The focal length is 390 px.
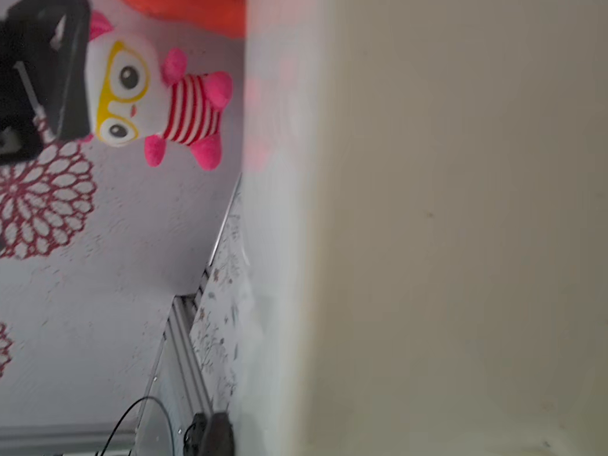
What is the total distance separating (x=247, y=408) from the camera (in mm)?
84

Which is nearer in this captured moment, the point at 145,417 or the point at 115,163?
the point at 115,163

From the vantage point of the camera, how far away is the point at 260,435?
8.2 centimetres

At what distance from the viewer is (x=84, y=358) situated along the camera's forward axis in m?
0.620

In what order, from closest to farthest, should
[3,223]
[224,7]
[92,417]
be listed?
[224,7], [3,223], [92,417]

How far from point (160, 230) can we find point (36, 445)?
426 mm

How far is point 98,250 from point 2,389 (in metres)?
0.281

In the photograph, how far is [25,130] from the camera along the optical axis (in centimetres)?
17.8

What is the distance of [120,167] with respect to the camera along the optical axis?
1.700 ft

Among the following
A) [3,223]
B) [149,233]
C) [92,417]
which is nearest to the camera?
[3,223]

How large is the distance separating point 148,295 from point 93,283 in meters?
0.093

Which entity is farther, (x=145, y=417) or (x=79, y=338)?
(x=145, y=417)

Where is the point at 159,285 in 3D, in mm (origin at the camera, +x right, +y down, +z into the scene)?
(-247, 90, 629)

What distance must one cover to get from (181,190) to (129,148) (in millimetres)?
99

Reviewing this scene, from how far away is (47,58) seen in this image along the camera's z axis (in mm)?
163

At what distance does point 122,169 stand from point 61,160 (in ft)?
0.266

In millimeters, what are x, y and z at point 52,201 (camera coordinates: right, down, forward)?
(-353, -35, 492)

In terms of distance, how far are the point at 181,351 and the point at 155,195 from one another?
0.230m

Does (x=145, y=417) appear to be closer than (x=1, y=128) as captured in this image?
No

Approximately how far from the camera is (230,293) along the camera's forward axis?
19.12 inches

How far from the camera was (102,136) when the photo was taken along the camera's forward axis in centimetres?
40.3

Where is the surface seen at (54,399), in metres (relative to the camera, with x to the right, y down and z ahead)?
(-0.439, 0.281, 0.625)

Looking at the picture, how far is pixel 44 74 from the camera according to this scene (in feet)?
0.548
